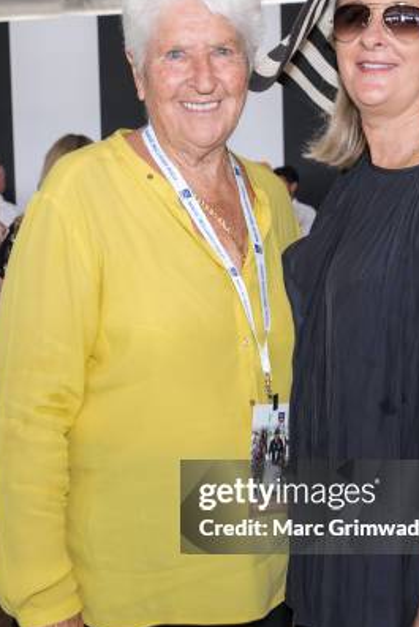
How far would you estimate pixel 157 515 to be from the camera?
1583 millimetres

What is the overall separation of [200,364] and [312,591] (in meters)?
0.38

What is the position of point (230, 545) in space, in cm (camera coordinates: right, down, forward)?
(3, 35, 161)

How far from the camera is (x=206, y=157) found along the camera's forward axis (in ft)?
5.58

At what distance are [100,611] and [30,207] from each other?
60 cm

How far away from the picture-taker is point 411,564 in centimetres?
150

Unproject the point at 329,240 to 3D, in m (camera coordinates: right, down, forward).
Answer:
(0.18, -0.11, 1.64)

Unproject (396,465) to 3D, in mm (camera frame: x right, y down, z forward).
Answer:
(259, 211, 1485)

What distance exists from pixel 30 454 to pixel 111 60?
29.8ft

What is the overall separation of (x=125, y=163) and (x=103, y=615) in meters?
0.67

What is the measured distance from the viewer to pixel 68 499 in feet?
5.30

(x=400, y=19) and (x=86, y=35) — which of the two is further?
(x=86, y=35)

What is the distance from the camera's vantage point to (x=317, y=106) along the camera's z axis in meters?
1.95

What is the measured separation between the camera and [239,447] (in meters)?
1.60

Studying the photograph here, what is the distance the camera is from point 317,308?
1599 mm

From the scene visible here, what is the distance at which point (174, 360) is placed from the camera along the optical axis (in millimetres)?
1547

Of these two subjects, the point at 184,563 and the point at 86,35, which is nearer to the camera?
the point at 184,563

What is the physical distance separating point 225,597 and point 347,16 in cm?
89

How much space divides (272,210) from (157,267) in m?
0.36

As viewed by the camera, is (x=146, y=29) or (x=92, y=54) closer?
(x=146, y=29)

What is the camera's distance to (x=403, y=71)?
1551mm
